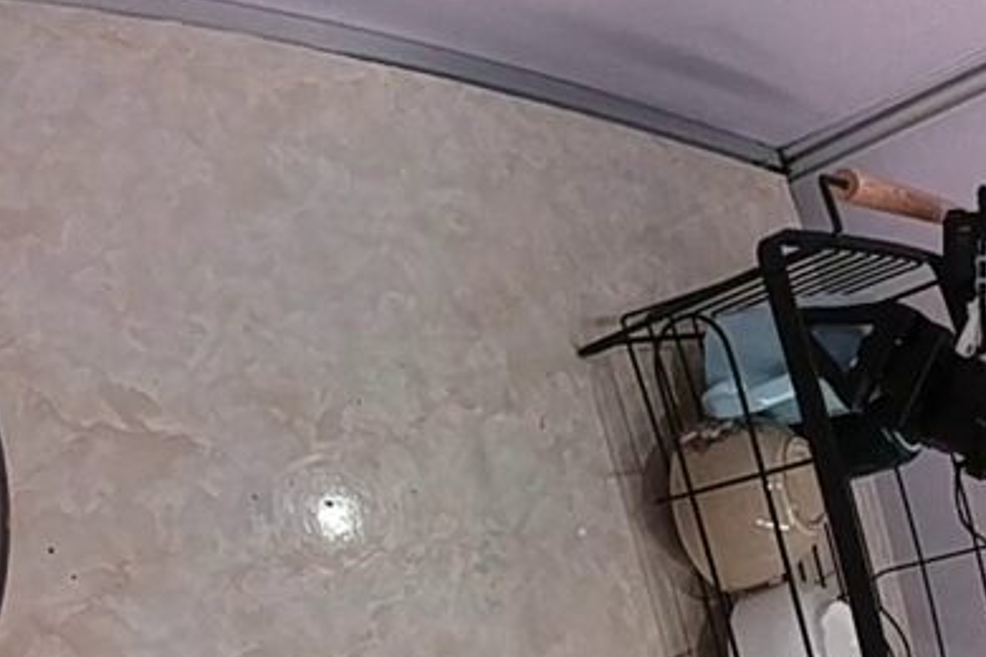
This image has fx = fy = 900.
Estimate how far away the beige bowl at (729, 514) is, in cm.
54.4
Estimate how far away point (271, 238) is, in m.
0.410
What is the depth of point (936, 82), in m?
0.779
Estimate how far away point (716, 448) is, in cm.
52.3
